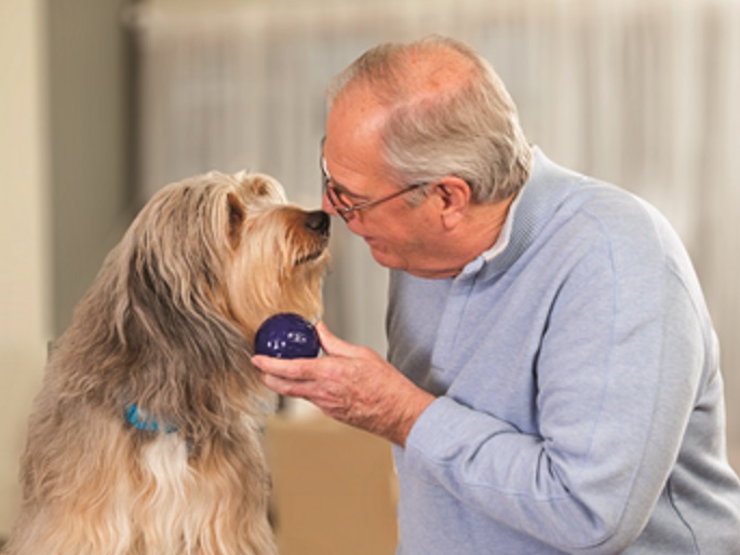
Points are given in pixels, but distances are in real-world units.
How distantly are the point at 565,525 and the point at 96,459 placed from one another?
543 millimetres

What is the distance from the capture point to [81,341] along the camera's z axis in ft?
4.64

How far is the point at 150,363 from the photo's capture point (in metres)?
1.42

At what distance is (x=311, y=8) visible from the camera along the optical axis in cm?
582

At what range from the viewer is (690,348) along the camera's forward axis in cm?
135

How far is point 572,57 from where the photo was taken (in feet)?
17.7

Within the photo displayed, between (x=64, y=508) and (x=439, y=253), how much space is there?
0.54m

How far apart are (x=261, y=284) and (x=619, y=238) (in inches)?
17.2

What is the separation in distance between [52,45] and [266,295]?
4.60 m

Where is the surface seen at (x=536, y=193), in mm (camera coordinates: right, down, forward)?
(208, -105, 1484)

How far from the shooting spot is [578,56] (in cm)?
537

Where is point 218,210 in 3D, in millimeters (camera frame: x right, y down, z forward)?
(-185, -83, 1453)

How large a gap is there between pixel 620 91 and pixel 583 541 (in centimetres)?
422

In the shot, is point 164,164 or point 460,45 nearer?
point 460,45

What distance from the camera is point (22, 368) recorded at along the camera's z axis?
560cm

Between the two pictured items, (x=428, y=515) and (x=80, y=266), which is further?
(x=80, y=266)

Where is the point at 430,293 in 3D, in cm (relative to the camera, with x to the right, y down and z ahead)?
(8, 2, 161)

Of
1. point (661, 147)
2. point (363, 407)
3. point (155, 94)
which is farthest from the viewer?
point (155, 94)

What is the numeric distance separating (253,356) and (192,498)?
18 cm

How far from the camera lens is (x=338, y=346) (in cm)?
138

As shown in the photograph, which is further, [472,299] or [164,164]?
[164,164]

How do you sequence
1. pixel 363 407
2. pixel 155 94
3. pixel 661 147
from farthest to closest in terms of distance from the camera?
pixel 155 94 > pixel 661 147 > pixel 363 407

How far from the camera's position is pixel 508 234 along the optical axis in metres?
1.46
